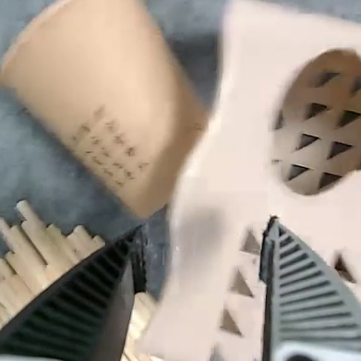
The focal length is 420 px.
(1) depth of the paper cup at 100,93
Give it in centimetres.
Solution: 16.3 centimetres
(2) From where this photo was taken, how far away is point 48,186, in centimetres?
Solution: 23.8 centimetres
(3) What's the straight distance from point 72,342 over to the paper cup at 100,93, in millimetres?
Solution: 102 millimetres
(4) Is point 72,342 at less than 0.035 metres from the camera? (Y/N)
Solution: N
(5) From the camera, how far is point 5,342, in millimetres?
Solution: 83 millimetres
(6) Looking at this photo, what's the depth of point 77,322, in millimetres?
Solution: 92 millimetres
